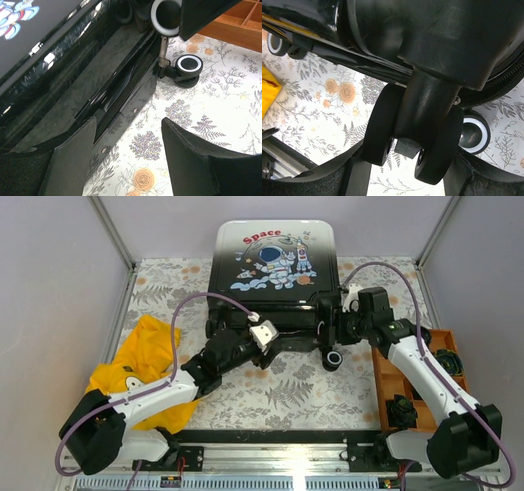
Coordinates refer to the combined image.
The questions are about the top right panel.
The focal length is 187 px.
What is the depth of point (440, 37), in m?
0.074
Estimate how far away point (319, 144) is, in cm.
40.3
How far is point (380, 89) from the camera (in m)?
0.338
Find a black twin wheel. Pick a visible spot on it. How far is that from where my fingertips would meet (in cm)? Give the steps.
Where the fingertips would meet: pixel (405, 137), depth ≈ 14.9 cm
Black twin wheel: pixel (434, 143), depth ≈ 9.3 cm
Forward = object depth − fingertip depth = 9.3 − 14.9 = -5.6 cm
Right of the fingertips ≈ 1.5 cm
Down from the fingertips ≈ -0.4 cm
Distance = √(forward² + right² + down²) = √((-5.6)² + 1.5² + (-0.4)²) = 5.8 cm
